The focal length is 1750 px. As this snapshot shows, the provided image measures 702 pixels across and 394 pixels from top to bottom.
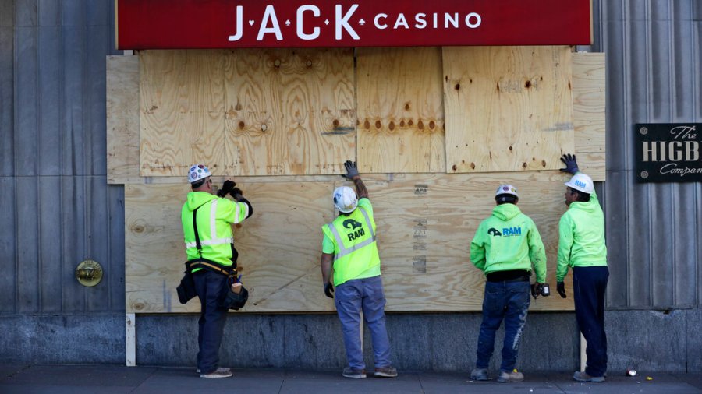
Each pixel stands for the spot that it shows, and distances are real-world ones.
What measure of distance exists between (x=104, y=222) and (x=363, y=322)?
9.84 ft

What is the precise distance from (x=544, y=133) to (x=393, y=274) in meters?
2.21

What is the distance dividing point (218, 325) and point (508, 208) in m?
3.12

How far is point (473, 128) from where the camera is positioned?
61.6 ft

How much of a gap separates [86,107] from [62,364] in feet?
9.15

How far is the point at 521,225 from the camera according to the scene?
17.3m

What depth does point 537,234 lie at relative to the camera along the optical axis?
17.5 m

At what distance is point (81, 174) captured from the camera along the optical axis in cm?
1889

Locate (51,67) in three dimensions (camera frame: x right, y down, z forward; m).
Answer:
(-3.24, -1.40, 18.91)

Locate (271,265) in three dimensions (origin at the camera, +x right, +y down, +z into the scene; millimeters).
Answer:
(-855, 738, 18734)

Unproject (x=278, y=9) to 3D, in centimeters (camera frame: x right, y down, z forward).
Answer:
(-70, -181, 1689)

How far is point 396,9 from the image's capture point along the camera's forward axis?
16937 millimetres

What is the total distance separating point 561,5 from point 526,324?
3.72 metres

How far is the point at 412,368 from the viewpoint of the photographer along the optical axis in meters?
18.9

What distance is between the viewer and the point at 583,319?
57.6ft

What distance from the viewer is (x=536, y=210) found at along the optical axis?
18.7 metres

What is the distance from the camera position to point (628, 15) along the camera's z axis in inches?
748

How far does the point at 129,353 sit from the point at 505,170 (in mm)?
4473
